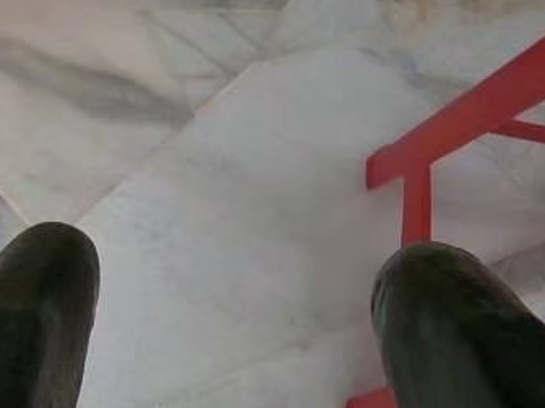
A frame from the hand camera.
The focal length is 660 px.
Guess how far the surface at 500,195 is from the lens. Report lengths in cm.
76.8 cm
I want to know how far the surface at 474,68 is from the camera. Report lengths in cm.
82.5 cm
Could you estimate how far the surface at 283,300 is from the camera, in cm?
69.3 cm
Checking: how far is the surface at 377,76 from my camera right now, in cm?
79.5 cm
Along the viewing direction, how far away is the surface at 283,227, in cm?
71.8 cm
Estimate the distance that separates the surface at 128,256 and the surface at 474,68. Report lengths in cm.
46.5 cm
